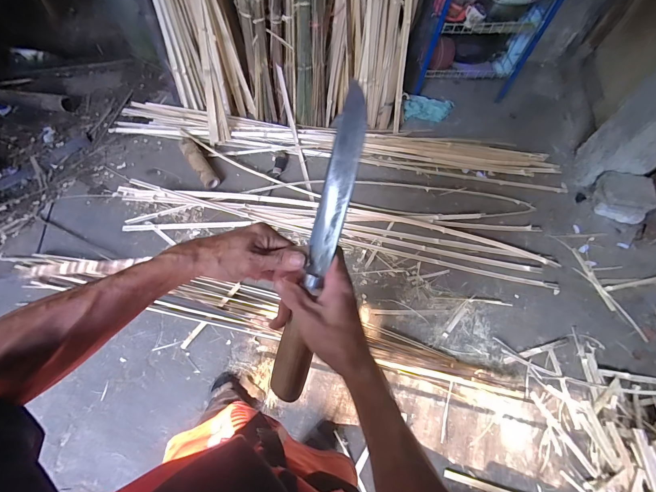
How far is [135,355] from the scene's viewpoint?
1.17 m

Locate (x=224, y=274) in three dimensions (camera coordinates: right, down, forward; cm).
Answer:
(-9.9, 2.7, 28.9)

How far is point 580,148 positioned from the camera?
1562 mm

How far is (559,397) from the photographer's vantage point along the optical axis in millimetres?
1141

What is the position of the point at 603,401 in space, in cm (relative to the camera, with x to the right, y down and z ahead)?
(99.8, 56.6, 112.7)

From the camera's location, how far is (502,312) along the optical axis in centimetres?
128.5

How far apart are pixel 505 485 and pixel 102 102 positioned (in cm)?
264.9

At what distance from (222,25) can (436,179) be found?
127.7 centimetres

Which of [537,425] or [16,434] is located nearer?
[16,434]

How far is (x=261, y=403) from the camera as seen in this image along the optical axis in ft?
3.67

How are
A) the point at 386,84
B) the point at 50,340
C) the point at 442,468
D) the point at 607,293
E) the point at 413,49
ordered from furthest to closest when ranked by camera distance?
1. the point at 413,49
2. the point at 386,84
3. the point at 607,293
4. the point at 442,468
5. the point at 50,340

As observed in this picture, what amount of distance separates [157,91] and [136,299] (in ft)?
6.58

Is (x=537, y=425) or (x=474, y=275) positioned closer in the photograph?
(x=537, y=425)

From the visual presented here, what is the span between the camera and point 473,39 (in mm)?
1570

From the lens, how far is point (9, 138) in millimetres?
1656

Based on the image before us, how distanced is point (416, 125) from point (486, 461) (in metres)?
1.54

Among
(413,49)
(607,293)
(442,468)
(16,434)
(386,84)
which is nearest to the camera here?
(16,434)

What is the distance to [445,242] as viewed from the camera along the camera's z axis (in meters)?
1.41

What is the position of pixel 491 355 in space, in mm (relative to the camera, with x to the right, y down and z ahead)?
(641, 431, 1209)

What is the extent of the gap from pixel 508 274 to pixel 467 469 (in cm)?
77.9

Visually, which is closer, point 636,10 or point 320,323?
point 320,323

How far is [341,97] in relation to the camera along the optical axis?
5.440ft

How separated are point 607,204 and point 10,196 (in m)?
2.82
